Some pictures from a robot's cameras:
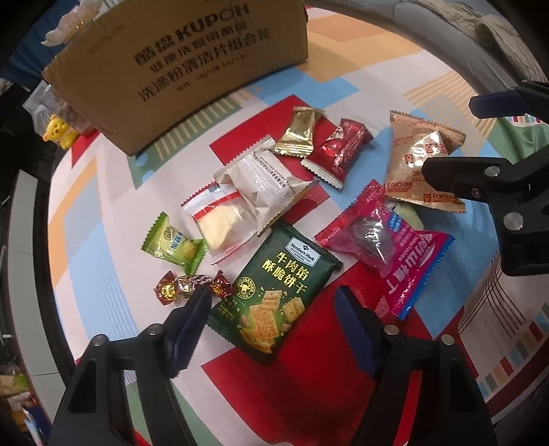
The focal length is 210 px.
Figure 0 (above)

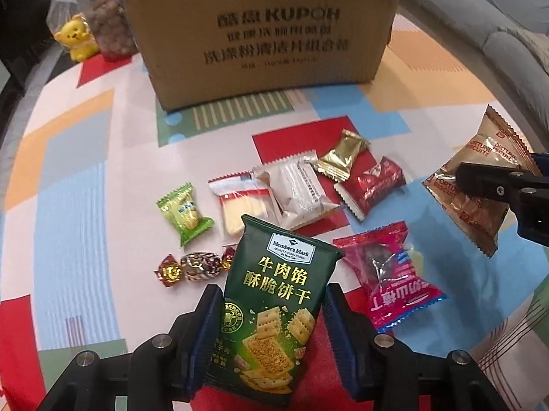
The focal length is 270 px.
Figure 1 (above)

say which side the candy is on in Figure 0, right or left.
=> right
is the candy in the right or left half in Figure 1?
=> left
